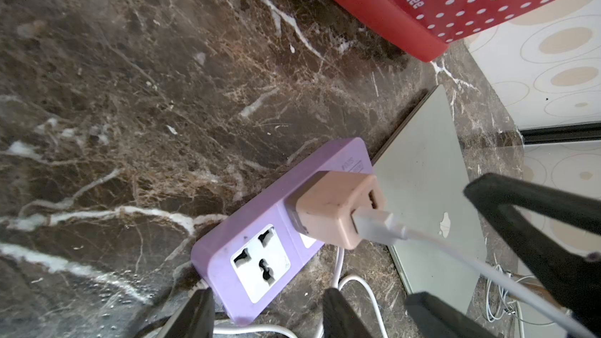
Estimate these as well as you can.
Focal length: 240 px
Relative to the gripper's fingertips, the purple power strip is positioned 5.9 centimetres right, 1.1 centimetres up and 10.8 centimetres forward.
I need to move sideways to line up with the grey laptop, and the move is 18.8 centimetres right.
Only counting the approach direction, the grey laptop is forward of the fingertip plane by 19.7 centimetres.
